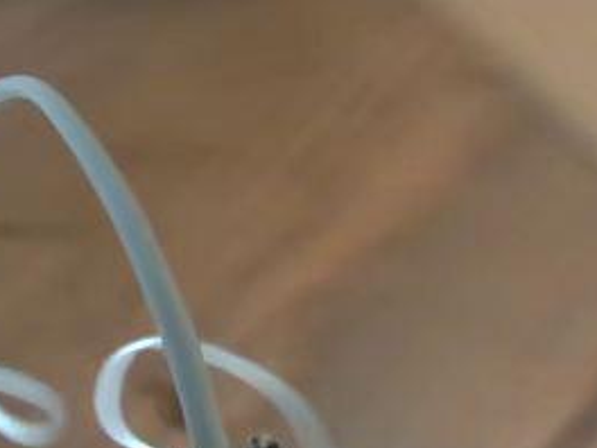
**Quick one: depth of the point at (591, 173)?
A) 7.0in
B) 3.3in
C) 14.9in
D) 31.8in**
C)

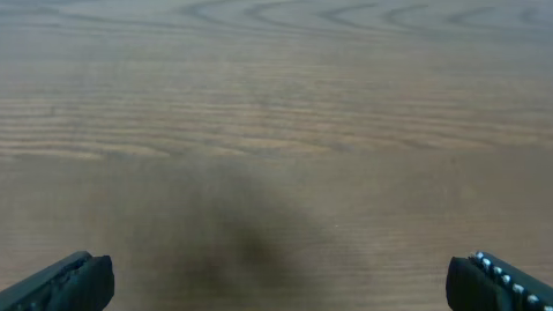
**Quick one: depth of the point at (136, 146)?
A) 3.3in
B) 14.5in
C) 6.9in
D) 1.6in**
B)

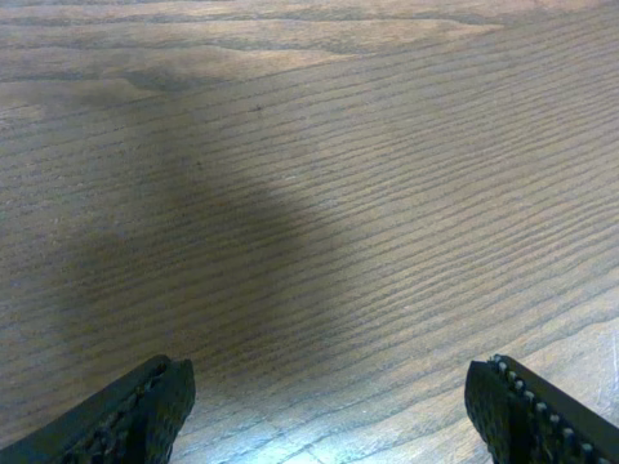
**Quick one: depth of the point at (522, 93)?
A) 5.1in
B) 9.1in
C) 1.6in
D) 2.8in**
B)

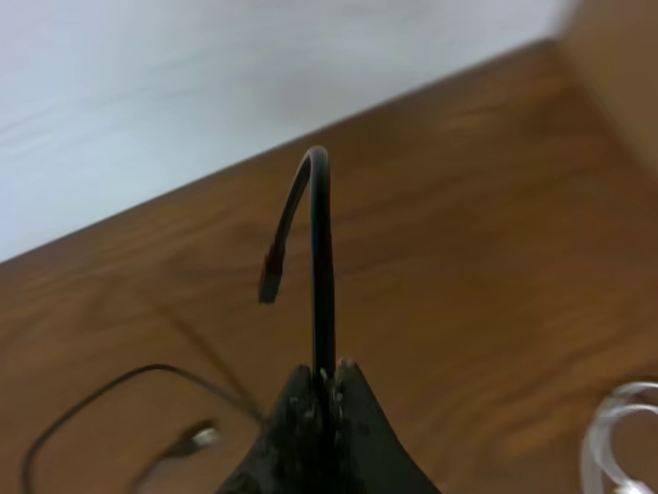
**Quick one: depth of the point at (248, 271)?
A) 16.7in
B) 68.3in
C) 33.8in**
A)

